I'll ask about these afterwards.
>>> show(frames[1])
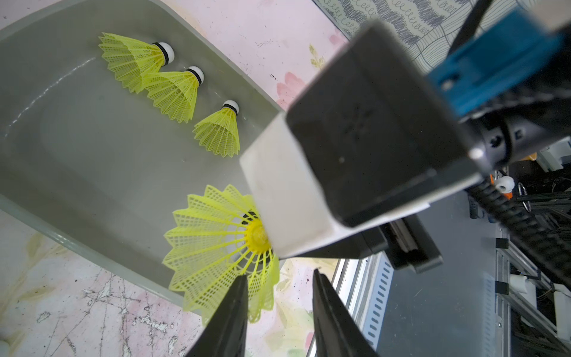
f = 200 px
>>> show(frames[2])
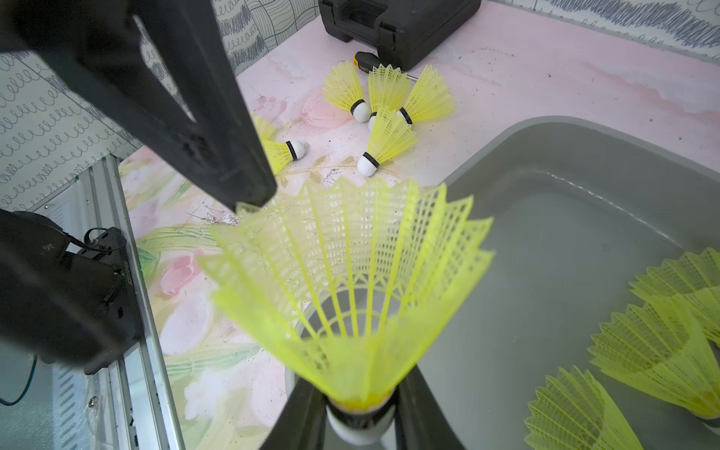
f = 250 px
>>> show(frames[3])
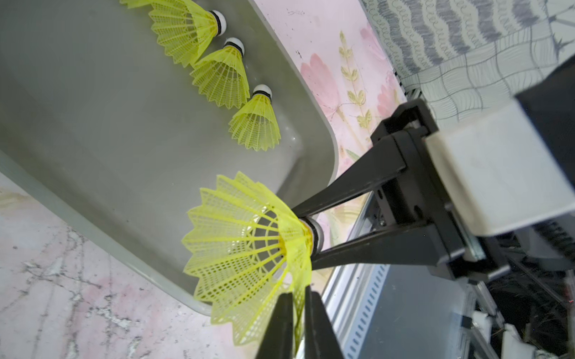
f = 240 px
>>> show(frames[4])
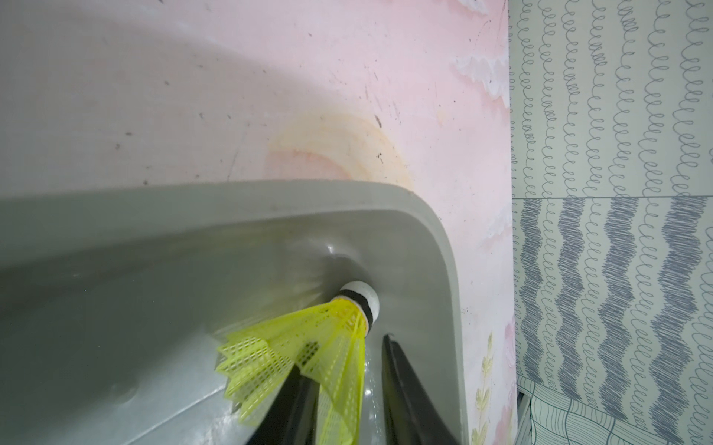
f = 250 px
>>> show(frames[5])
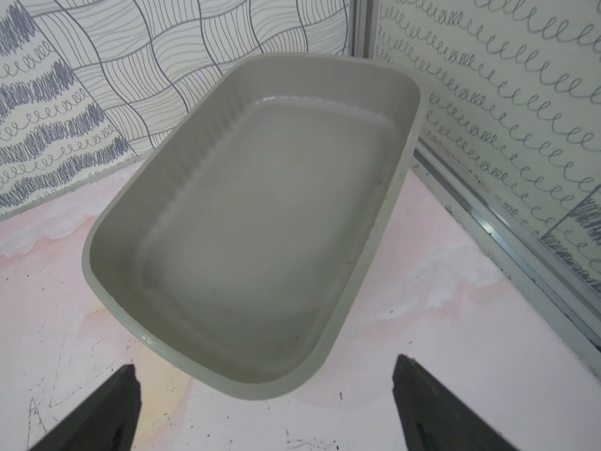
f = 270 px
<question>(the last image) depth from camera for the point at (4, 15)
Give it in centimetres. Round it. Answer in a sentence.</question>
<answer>Relative to the camera, the point at (4, 15) sits at a depth of 24 cm.</answer>
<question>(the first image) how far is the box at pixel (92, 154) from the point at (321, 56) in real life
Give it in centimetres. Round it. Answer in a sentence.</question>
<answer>Measured in 3D, the distance from the point at (321, 56) to the box at pixel (92, 154) is 44 cm.</answer>
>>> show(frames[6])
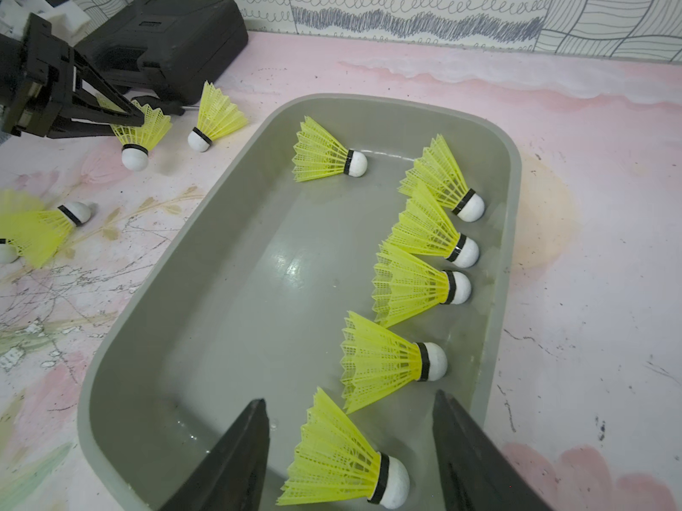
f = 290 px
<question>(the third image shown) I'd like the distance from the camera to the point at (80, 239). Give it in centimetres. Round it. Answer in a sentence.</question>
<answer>Relative to the camera, the point at (80, 239) sits at a depth of 22 cm.</answer>
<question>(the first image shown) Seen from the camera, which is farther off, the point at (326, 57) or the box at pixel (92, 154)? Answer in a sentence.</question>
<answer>Between the point at (326, 57) and the box at pixel (92, 154), the greater distance from the camera belongs to the point at (326, 57).</answer>
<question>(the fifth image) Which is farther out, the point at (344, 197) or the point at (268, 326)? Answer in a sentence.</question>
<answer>Looking at the point at (344, 197) and the point at (268, 326), the one further back is the point at (344, 197).</answer>
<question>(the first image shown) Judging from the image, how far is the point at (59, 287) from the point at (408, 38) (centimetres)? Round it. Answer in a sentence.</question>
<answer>The direct distance between the point at (59, 287) and the point at (408, 38) works out to 77 cm.</answer>
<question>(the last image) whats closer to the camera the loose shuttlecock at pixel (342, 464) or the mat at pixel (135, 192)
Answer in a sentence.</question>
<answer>Checking the loose shuttlecock at pixel (342, 464) against the mat at pixel (135, 192), the one with less depth is the loose shuttlecock.</answer>
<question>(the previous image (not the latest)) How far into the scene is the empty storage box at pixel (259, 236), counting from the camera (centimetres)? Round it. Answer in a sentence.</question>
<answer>The empty storage box at pixel (259, 236) appears at a camera distance of 30 cm.</answer>
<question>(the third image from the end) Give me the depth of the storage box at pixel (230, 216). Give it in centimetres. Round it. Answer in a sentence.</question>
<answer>Looking through the camera, the storage box at pixel (230, 216) is about 5 cm away.</answer>
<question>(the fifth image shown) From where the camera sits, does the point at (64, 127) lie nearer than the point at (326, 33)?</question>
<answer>Yes.</answer>
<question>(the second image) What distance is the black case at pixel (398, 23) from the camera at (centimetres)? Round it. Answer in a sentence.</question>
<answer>The picture puts the black case at pixel (398, 23) at a depth of 37 cm.</answer>
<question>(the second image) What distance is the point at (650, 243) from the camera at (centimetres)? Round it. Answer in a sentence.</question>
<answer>The z-distance from the camera to the point at (650, 243) is 23 cm.</answer>
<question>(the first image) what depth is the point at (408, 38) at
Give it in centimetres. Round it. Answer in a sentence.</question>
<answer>Relative to the camera, the point at (408, 38) sits at a depth of 51 cm.</answer>
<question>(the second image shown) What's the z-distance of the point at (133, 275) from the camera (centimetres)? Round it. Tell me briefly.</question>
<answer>The point at (133, 275) is at a depth of 36 cm.</answer>
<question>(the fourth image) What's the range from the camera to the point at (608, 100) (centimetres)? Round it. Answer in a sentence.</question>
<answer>The point at (608, 100) has a depth from the camera of 35 cm.</answer>
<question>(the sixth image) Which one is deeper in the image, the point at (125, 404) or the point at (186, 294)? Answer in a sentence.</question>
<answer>Comparing the point at (125, 404) and the point at (186, 294), the more distant object is the point at (186, 294).</answer>
